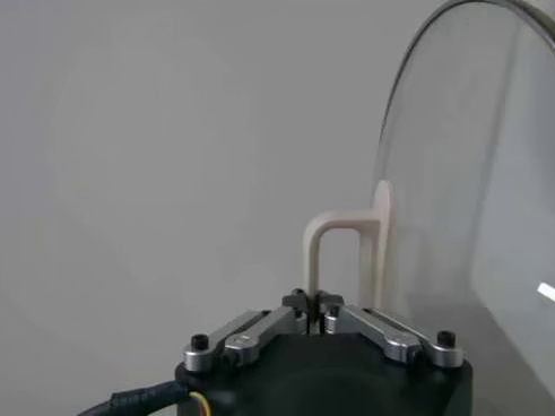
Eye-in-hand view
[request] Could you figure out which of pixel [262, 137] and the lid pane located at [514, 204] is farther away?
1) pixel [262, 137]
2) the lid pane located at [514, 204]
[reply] 1
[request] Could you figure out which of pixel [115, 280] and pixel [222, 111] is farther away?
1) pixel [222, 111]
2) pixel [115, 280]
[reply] 2
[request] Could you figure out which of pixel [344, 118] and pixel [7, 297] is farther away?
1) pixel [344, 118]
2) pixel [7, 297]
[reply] 2
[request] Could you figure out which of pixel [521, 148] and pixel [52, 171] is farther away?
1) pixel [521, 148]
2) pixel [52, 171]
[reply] 2
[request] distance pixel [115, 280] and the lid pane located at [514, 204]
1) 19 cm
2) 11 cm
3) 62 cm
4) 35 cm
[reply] 3
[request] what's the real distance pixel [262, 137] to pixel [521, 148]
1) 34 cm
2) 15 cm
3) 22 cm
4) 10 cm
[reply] 1
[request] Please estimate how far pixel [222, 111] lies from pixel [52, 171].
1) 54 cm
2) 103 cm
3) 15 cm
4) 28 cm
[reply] 4
